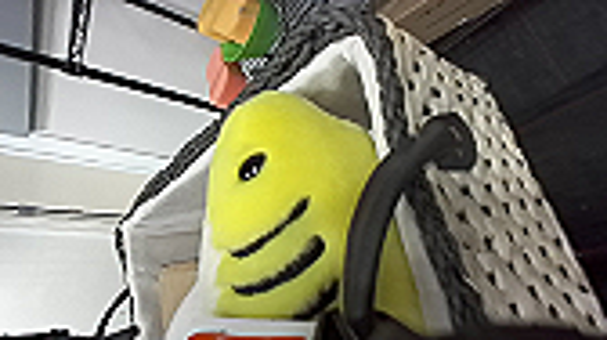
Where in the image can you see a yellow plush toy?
(280, 218)

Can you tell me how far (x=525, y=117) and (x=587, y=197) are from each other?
23.4cm

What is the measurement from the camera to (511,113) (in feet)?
2.712

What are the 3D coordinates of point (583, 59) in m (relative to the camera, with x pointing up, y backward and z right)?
(0.264, -0.731, 0.675)

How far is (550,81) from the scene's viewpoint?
77.5 centimetres

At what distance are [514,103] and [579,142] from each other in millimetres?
178

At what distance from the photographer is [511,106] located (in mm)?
838

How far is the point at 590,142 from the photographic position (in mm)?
699

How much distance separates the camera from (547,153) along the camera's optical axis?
2.489 feet

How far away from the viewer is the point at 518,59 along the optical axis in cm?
83.8

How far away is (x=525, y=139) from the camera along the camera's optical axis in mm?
798

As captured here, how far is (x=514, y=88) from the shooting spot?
32.94 inches

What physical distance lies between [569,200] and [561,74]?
30.9cm

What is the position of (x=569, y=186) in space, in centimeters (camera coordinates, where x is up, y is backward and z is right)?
(-3.1, -71.5, 62.7)
